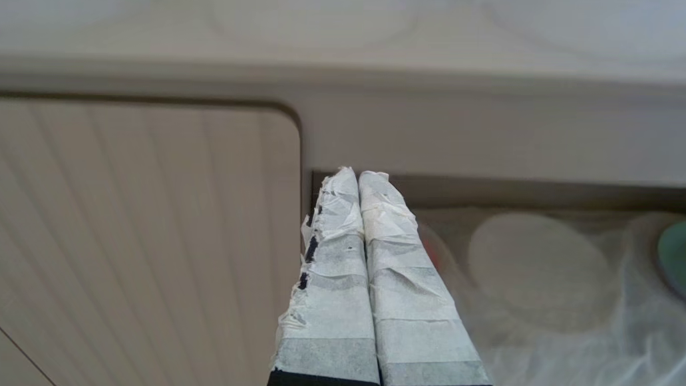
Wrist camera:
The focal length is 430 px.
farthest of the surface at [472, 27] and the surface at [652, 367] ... surface at [652, 367]
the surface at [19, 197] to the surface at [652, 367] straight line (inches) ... 32.7
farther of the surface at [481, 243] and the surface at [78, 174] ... surface at [481, 243]
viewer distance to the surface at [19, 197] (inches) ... 14.8
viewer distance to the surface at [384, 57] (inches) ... 12.5
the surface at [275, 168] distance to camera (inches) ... 14.0
